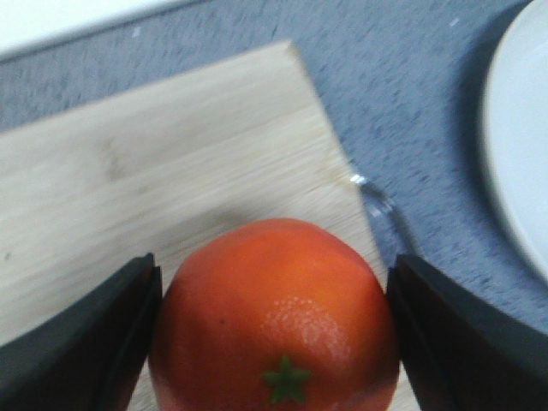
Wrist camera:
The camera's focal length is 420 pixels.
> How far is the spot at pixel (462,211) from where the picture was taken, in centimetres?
22.9 centimetres.
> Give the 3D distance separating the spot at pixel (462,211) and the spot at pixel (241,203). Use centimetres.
12.4 centimetres.
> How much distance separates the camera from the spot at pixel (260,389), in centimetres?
8.6 centimetres.
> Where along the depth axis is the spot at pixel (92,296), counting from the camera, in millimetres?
88 millimetres.
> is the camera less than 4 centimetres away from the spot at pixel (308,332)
No.
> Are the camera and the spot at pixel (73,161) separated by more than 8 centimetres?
Yes.
